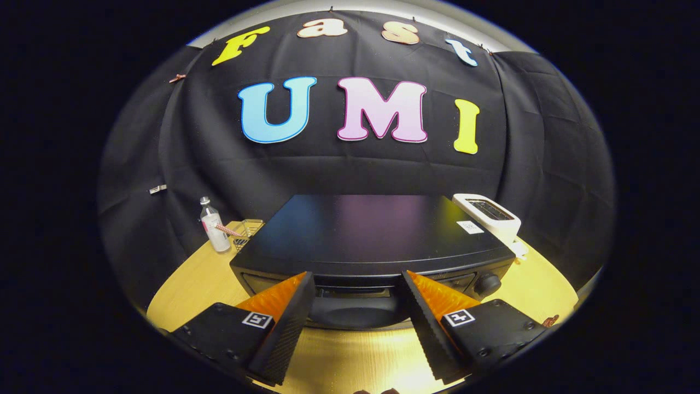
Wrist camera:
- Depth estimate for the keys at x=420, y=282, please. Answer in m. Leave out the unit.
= not in the image
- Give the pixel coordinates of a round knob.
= x=486, y=283
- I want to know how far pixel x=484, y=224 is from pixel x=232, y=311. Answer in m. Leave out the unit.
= 0.419
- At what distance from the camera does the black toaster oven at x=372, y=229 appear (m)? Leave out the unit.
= 0.217
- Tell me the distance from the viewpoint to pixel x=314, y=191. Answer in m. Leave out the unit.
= 0.686
